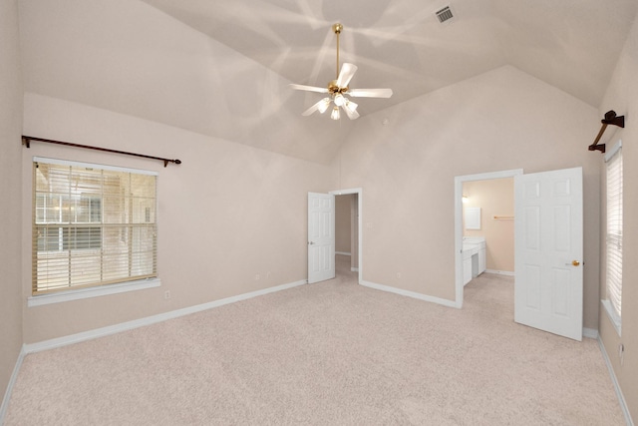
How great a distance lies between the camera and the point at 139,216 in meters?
3.47

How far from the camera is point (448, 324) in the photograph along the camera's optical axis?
342 centimetres

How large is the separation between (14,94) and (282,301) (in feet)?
12.9

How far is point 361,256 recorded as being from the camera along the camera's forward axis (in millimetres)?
5430

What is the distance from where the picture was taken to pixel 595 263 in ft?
9.92

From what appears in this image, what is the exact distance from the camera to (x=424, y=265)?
176 inches

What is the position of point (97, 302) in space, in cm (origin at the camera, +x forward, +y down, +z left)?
(310, 109, 269)

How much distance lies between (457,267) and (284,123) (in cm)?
378

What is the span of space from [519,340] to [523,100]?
3090 mm

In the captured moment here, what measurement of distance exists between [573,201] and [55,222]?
5.93 m

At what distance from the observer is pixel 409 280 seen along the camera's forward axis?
4.66 metres

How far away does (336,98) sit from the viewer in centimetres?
257

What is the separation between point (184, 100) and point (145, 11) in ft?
3.44

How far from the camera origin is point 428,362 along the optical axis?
2.53 meters

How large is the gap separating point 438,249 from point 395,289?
3.76ft

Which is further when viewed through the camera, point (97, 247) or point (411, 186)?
point (411, 186)

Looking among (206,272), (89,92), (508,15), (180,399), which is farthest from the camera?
(206,272)

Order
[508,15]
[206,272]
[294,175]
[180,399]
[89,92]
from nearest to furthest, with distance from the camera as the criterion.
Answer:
[180,399]
[508,15]
[89,92]
[206,272]
[294,175]

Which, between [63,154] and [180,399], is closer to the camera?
[180,399]

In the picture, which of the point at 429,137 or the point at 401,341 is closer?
the point at 401,341

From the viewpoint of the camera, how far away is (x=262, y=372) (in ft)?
7.81

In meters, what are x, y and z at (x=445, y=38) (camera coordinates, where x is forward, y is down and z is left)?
(3.02, -2.06, -1.49)

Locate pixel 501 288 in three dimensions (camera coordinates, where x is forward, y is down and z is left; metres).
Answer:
(4.98, 1.48, -3.56)
